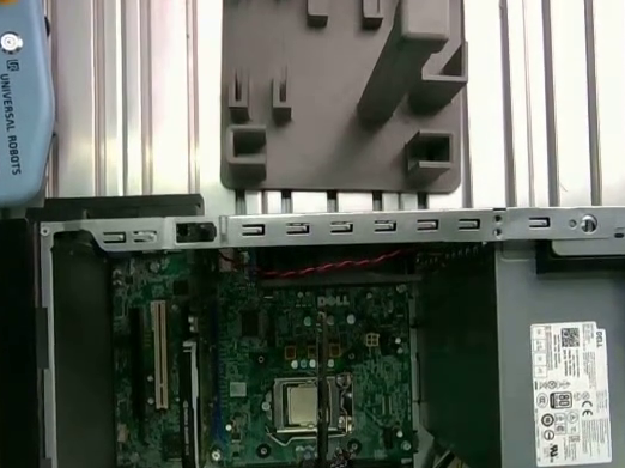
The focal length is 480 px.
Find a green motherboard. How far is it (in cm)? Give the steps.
Pixel: (219, 350)
Endpoints: (116, 398), (411, 392)
Apparent size = √((411 − 116)² + (398 − 392)²) = 295 px
Actual size ≈ 24.2 cm
Depth = focal length × actual size / apparent size = 480 × 24.2 / 295 = 39.4 cm
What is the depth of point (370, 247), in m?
0.25
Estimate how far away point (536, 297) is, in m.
0.26
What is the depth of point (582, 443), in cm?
25.6
